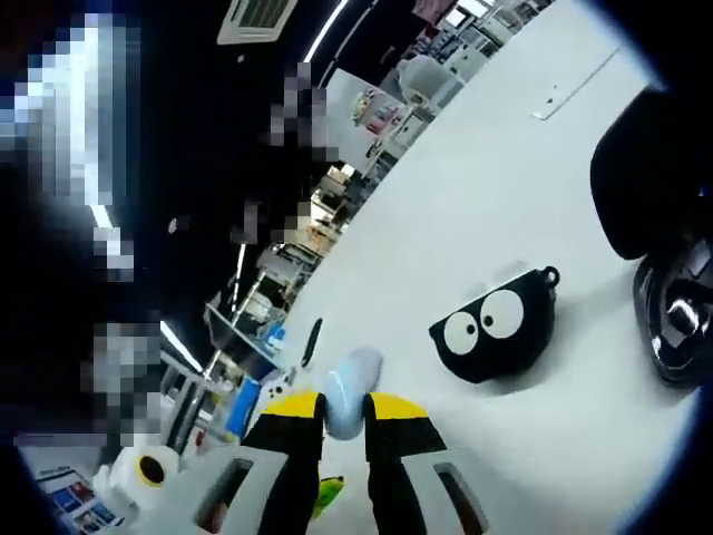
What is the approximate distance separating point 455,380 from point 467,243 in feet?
0.39

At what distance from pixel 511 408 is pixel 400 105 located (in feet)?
12.07

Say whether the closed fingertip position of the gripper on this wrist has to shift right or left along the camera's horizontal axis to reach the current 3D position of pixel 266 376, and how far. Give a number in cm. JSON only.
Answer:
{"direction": "left", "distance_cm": 23.9}

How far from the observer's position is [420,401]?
14.3 centimetres

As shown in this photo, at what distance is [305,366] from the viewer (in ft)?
1.36

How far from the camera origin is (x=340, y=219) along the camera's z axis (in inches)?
216.70

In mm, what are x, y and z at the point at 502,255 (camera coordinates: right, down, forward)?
(110, -19, 140)

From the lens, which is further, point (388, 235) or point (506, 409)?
point (388, 235)

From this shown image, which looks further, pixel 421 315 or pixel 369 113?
pixel 369 113

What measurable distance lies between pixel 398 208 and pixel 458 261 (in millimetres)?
291

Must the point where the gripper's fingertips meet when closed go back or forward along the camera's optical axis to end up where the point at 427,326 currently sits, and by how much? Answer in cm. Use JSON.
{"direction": "forward", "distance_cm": 5.7}

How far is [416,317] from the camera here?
20.7 centimetres

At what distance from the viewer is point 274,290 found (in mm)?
5924

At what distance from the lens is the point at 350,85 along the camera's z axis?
2.61 m

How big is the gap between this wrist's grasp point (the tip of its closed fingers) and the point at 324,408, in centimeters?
3.7

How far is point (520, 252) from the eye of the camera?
125mm

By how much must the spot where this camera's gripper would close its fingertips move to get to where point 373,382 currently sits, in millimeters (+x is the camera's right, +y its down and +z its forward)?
(12, 37, 73)

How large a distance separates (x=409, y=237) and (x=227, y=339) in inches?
20.61

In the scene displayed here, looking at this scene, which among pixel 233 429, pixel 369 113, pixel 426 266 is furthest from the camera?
pixel 369 113

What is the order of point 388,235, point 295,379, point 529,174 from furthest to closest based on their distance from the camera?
point 295,379
point 388,235
point 529,174

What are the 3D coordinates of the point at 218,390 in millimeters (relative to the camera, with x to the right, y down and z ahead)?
(-1113, 937, 1659)

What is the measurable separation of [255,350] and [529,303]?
526 millimetres

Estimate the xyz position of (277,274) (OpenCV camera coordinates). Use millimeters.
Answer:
(-1796, -189, 5871)

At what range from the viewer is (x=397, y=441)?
65mm

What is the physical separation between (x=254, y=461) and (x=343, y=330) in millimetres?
325

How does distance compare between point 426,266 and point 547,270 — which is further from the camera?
point 426,266

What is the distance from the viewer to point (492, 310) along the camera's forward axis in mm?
88
